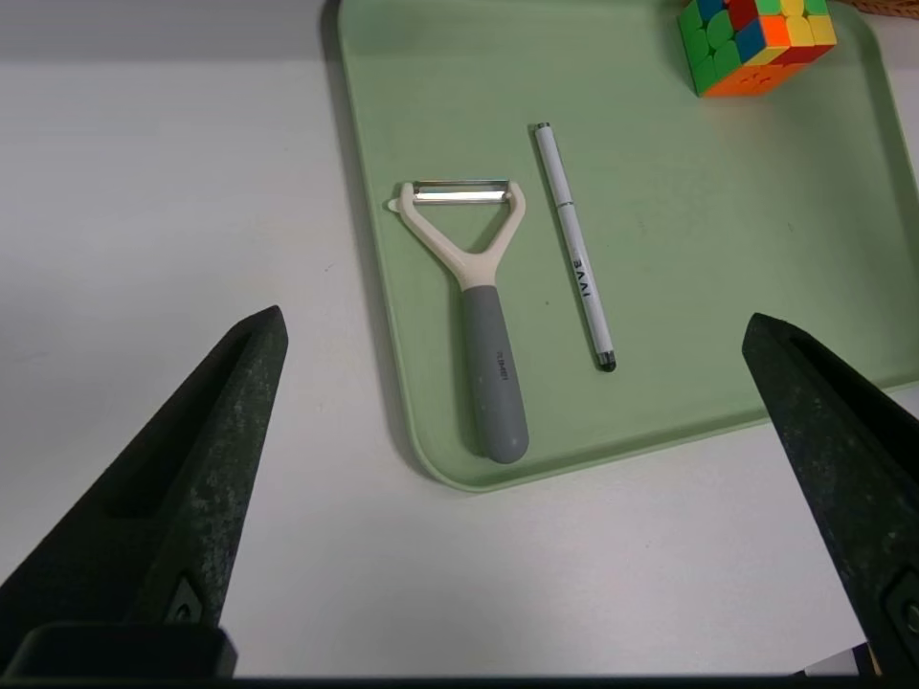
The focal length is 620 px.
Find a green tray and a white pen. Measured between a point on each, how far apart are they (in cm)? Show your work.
Green tray: pixel (749, 207), depth ≈ 38.2 cm
White pen: pixel (587, 288), depth ≈ 32.9 cm
Gap across the image ≈ 12.5 cm
Depth gap = 38.2 − 32.9 = 5.3 cm
Total distance = √(gap across the image² + depth gap²) = √(12.5² + 5.3²) = 13.6 cm
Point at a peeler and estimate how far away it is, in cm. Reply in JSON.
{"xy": [472, 266], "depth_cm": 30.3}
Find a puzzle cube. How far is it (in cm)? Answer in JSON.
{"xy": [753, 39], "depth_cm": 33.9}
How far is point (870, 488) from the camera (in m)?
0.085
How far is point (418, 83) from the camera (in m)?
0.325
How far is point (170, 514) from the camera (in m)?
0.075
